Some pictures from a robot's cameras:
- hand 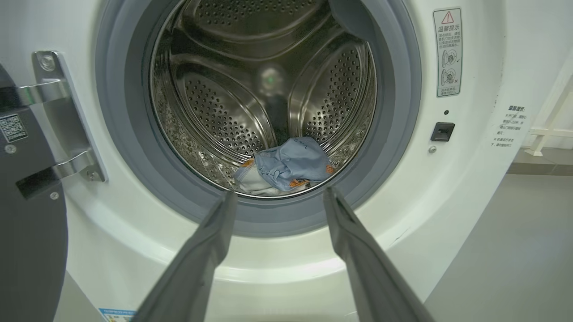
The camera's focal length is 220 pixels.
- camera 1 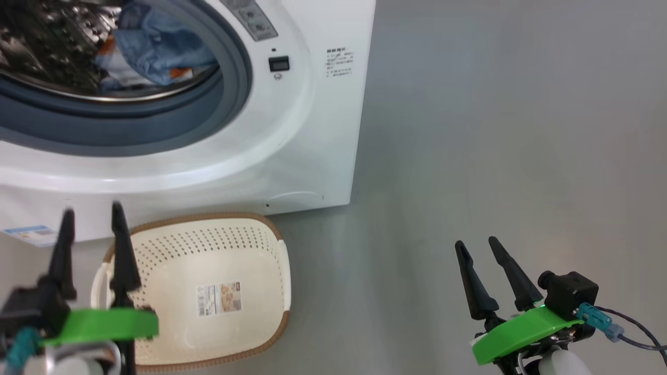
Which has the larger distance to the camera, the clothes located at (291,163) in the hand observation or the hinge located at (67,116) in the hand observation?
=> The clothes.
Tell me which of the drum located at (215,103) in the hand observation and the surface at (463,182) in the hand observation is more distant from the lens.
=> The drum located at (215,103) in the hand observation.
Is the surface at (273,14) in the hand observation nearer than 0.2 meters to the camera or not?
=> No.
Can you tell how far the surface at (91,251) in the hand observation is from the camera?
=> Roughly 0.268 meters.
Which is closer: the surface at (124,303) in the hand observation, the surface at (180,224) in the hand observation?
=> The surface at (180,224) in the hand observation.
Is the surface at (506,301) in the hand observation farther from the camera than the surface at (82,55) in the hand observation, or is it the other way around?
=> The surface at (506,301) in the hand observation.
